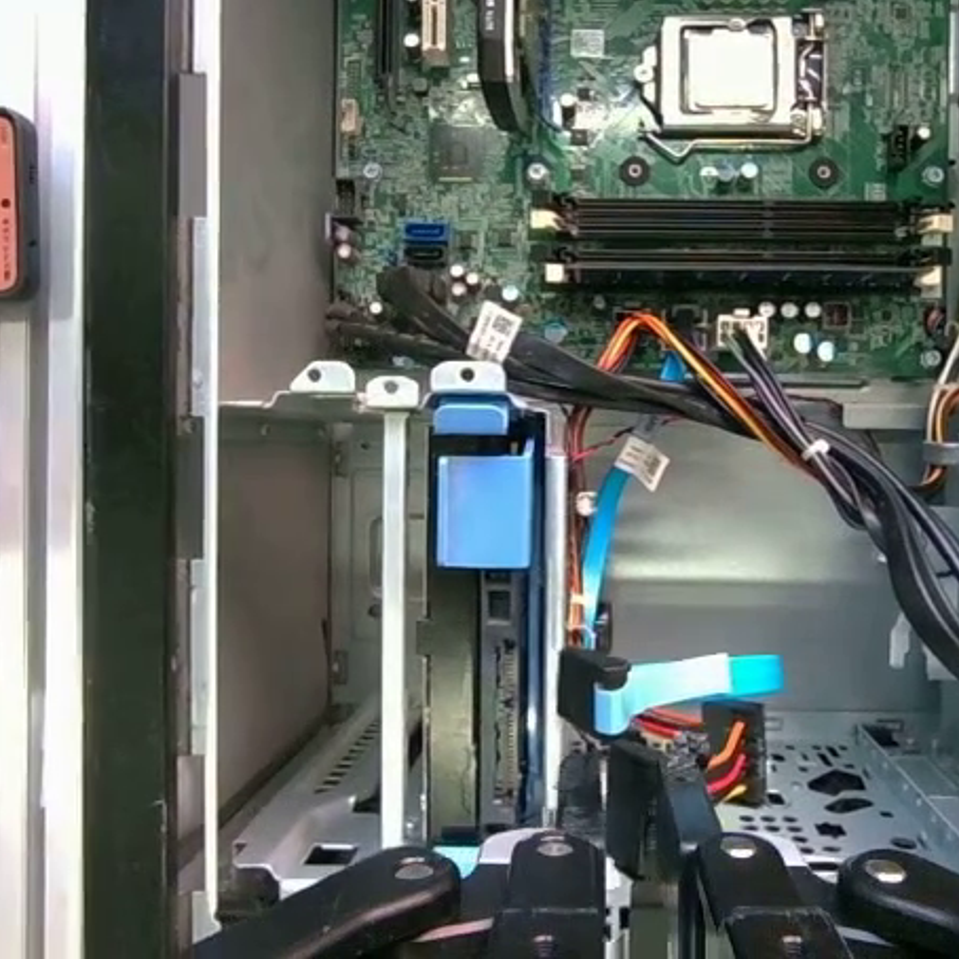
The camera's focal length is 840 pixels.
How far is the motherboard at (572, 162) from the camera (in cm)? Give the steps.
Actual size ~ 24.2 cm
Opposite edges: (336, 162), (947, 162)
Apparent size = 947 - 336 = 611 px
Depth = focal length * actual size / apparent size = 840 * 24.2 / 611 = 33.3 cm
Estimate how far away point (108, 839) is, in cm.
18.0
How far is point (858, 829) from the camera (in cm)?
26.5
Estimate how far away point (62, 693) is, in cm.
35.9
